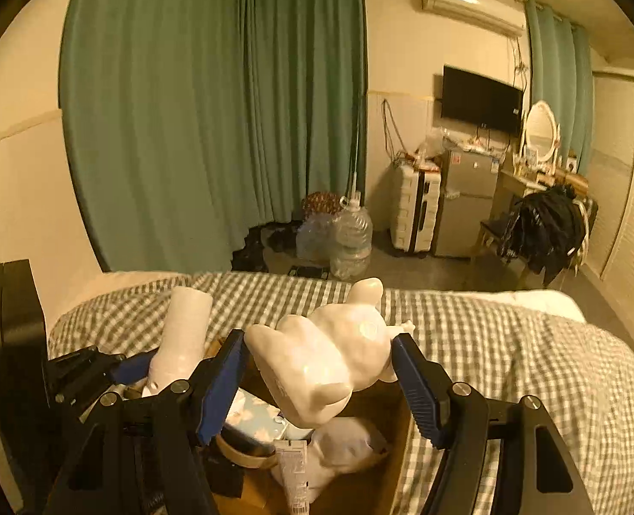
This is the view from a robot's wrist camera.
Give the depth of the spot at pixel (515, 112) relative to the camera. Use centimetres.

141.2 centimetres.

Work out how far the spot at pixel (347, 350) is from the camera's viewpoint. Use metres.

0.104 metres.

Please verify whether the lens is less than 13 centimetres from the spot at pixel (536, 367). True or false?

False.

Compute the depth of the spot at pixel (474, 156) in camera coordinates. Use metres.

1.428 metres.

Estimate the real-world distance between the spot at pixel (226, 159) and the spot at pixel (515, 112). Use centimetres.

226.8 centimetres.

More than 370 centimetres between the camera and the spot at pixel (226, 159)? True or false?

False.

